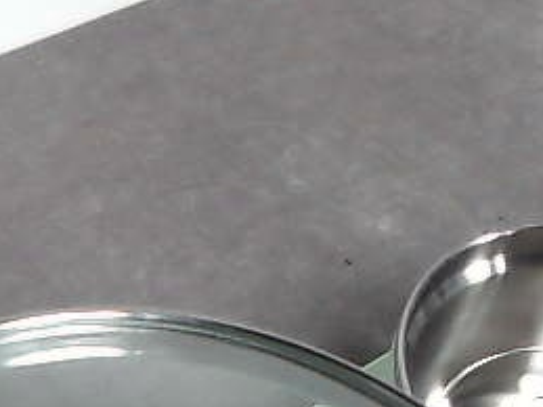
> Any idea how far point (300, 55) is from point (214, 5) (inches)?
3.4
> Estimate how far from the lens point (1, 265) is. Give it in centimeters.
53.6
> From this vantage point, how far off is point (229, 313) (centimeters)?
52.9
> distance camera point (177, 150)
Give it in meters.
0.620
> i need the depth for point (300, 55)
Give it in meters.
0.703
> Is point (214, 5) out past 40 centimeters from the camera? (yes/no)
Yes
